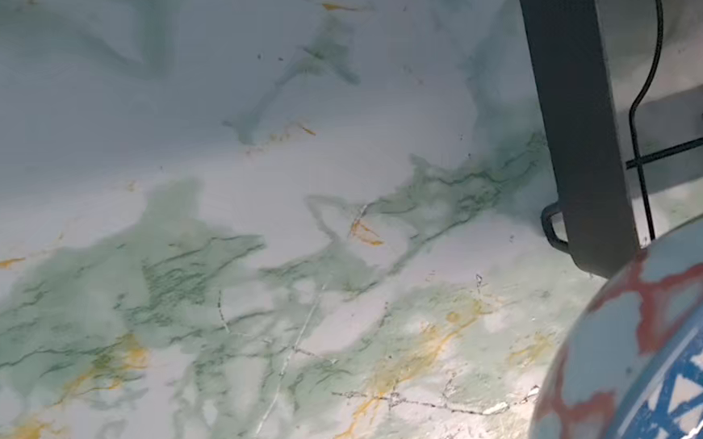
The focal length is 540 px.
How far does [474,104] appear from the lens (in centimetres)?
20.8

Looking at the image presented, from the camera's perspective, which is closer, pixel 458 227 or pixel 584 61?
pixel 584 61

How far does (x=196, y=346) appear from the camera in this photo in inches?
8.26

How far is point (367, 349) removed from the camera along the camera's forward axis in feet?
0.70

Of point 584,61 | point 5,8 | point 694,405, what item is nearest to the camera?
point 694,405

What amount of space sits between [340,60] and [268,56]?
0.02 m

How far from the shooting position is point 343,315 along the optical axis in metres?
0.21

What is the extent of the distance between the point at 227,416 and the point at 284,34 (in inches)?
4.99

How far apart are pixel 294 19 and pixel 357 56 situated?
0.073 ft

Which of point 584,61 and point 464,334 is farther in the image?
point 464,334

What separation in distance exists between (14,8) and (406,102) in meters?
0.12

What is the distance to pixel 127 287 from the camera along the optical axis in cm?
20.8

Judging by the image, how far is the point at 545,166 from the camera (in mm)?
211

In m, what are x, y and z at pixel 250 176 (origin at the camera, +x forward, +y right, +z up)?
(0.207, -0.031, 0.013)

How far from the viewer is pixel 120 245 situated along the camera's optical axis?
207 mm

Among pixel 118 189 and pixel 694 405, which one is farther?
pixel 118 189

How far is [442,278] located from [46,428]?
0.14m

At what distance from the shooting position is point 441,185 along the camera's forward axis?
0.21m

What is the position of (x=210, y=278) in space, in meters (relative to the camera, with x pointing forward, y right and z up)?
(0.209, -0.045, -0.020)

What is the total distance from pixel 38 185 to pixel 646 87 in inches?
8.46

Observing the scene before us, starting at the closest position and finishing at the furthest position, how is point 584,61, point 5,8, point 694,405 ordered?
point 694,405, point 584,61, point 5,8

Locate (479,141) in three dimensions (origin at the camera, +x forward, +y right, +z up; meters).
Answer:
(0.209, 0.051, 0.028)

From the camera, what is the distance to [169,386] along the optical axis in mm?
210
